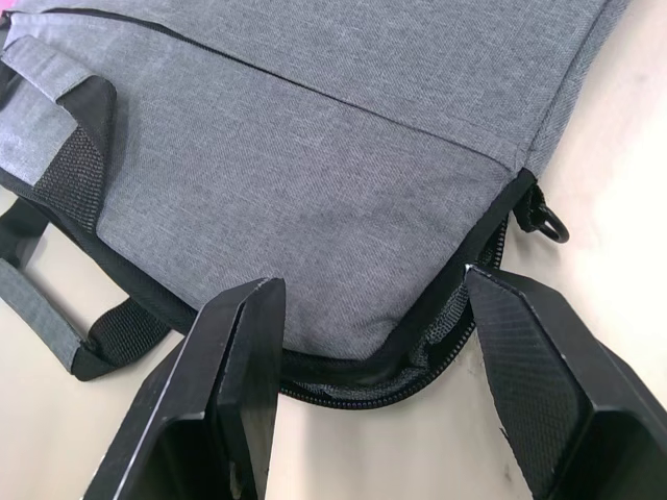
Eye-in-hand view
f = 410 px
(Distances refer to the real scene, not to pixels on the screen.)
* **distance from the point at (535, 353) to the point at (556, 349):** 5 mm.
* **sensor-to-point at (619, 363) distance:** 60 mm.
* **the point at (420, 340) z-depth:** 110 mm.
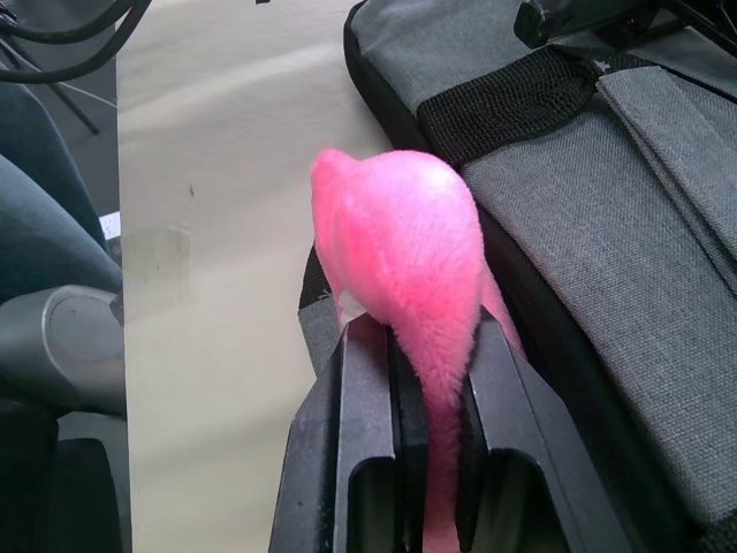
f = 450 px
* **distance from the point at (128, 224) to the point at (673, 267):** 206 mm.
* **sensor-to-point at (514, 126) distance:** 136 mm.
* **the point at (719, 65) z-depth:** 146 mm.
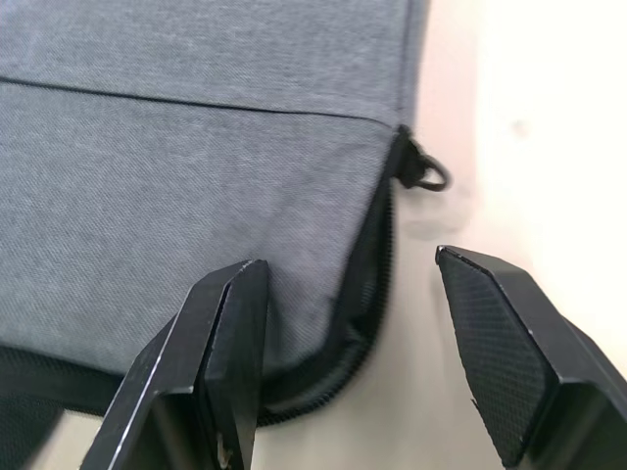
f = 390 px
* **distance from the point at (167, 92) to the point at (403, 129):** 70 mm.
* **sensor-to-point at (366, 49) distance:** 116 mm.
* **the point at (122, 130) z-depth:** 110 mm.
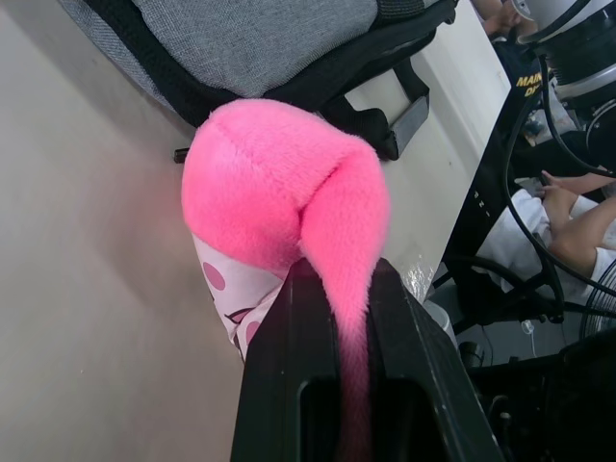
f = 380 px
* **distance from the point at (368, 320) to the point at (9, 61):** 123 mm.
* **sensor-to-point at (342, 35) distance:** 154 mm.
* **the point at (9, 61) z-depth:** 108 mm.
